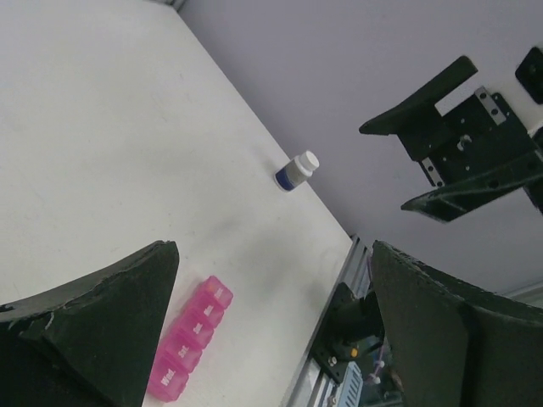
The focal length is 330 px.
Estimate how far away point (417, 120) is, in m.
0.364
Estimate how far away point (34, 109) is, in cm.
37.6
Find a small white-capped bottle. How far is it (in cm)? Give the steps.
Pixel: (297, 171)
Opposite edges: (279, 187), (315, 156)
Span in pixels = sqrt((315 - 279)^2 + (187 - 156)^2) = 48 px
True span: about 9.5 cm
Distance from the camera = focal length * true span / span in pixels = 330 * 9.5 / 48 = 65.3 cm
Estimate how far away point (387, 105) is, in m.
0.713
